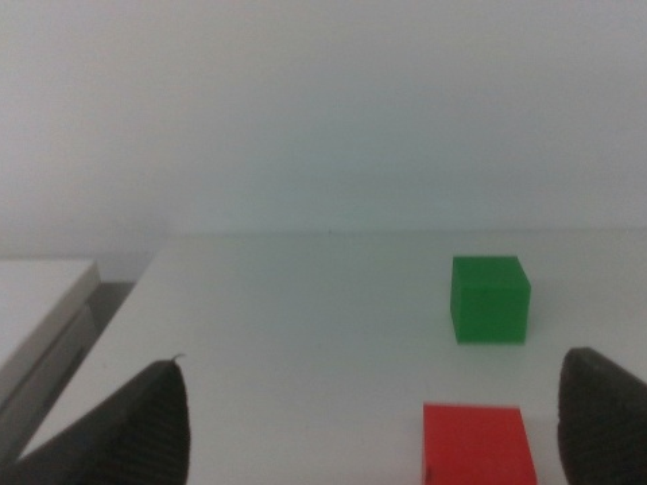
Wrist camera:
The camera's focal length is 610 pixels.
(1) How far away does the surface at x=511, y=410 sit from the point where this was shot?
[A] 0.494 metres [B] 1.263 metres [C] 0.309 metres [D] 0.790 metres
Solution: C
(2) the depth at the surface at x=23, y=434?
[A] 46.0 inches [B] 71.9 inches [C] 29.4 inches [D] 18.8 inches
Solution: D
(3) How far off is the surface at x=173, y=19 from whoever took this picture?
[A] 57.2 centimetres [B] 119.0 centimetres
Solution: A
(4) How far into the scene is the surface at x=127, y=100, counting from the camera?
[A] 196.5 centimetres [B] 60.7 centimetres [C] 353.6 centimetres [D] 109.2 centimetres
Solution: B
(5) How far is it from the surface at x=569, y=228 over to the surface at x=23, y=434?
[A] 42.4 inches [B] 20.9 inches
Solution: B
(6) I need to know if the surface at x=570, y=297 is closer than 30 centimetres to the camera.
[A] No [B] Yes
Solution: A
